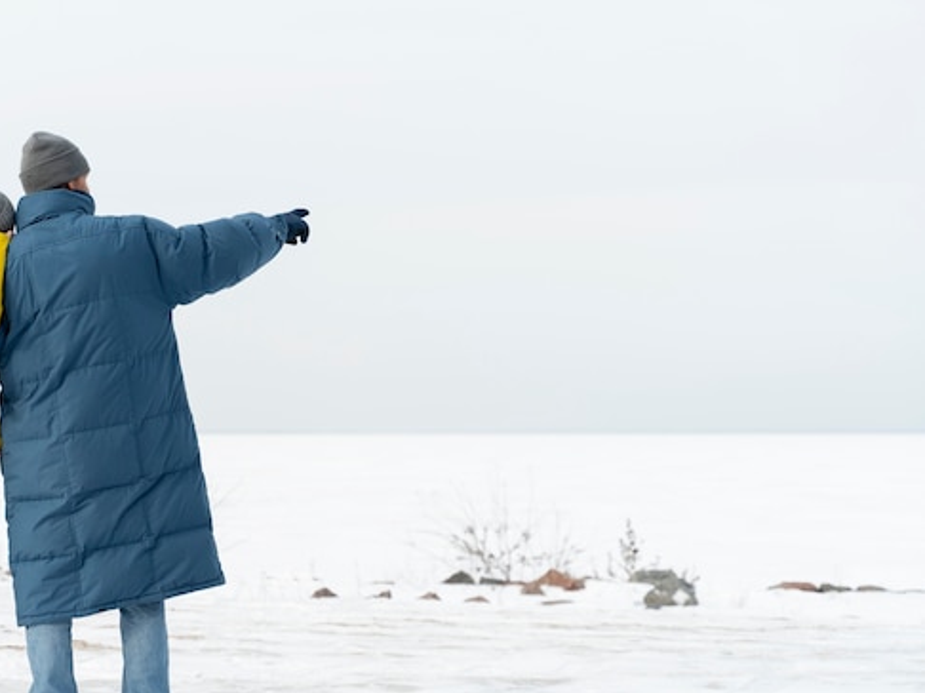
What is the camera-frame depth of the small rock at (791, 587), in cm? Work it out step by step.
Edges: (768, 586), (818, 590)
True size across the view ≈ 37.7 cm
Apparent size = √((818 - 768)² + (590 - 586)²) = 50 px
Focal length ≈ 2740 px
Depth = focal length · true size / apparent size = 2740 · 37.7 / 50 = 2066.0 cm
